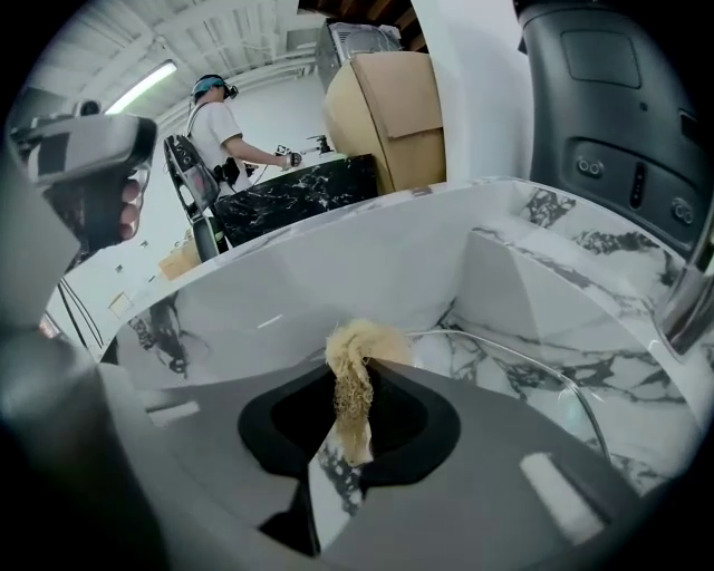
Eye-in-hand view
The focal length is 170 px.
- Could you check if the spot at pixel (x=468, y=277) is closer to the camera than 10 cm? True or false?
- false
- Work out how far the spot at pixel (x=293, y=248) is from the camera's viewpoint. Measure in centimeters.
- about 9.2 cm
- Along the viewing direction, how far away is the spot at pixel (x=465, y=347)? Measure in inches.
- about 7.0 in
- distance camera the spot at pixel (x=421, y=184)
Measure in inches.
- about 19.6 in
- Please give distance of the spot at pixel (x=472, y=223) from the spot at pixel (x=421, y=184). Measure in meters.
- about 0.462 m
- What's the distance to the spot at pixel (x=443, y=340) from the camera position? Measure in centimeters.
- about 19.3 cm
